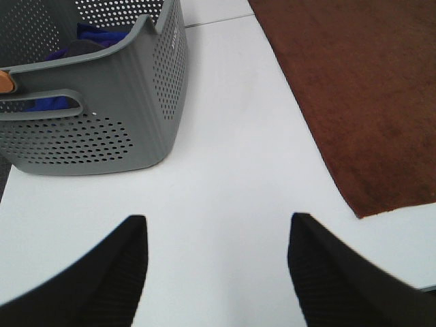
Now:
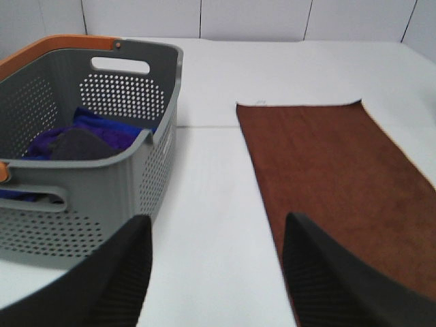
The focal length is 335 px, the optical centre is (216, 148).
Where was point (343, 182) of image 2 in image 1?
[376, 49]
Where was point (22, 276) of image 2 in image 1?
[65, 189]
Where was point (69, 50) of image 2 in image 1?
out of view
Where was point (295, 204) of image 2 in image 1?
[324, 80]
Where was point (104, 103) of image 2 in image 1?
[104, 13]
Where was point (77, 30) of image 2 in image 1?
out of view
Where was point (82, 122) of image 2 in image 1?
[87, 38]
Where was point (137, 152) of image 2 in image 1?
[139, 40]
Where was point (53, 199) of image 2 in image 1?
[68, 103]
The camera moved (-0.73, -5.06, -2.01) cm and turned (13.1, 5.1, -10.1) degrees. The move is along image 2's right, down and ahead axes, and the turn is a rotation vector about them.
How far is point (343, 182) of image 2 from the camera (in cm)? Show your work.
In image 1: (376, 49)
Lens distortion: small
Without the rotation = (376, 49) rotated by (-13.1, -5.1, 10.1) degrees = (344, 155)
Parallax in y = 155 − 182 = -27 px
Pixels from centre = 155 − 148 = 7 px
Depth = (focal length × move down − pixels from centre × move ahead) ÷ parallax = (335 × (-5.06) − 7 × (-2.01)) ÷ (-27) = (-1695.1 − (-14.07)) ÷ (-27) = -1681.03 ÷ (-27) = 62.3 cm
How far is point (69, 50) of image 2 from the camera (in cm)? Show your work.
In image 1: out of view, so can't triangulate
Depth ≈ 61.3 cm
